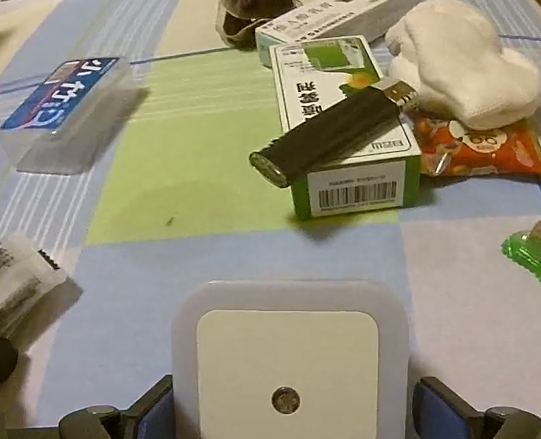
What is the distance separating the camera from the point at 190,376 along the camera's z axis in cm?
12.3

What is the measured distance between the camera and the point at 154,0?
43.7 cm

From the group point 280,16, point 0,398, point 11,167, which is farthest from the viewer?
point 280,16

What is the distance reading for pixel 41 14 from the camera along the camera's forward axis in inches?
18.45

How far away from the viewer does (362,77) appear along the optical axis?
25.6 centimetres

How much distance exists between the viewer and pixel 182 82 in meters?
0.33

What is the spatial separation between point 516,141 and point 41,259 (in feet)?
0.76

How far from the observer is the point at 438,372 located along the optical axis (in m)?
0.17

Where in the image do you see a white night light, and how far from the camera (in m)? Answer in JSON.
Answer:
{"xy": [288, 396], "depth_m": 0.120}

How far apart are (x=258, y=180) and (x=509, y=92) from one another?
0.436 ft

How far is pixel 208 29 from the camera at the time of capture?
0.38 meters

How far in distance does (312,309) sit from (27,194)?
0.718ft

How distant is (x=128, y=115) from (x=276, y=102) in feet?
0.30

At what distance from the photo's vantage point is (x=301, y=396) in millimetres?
118

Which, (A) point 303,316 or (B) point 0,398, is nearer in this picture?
(A) point 303,316

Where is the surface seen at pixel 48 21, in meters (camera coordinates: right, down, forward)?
(-0.218, -0.197, 0.452)

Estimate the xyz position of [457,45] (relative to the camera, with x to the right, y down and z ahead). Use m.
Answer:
(0.094, -0.091, 0.245)

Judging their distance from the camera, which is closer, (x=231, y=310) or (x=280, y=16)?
(x=231, y=310)
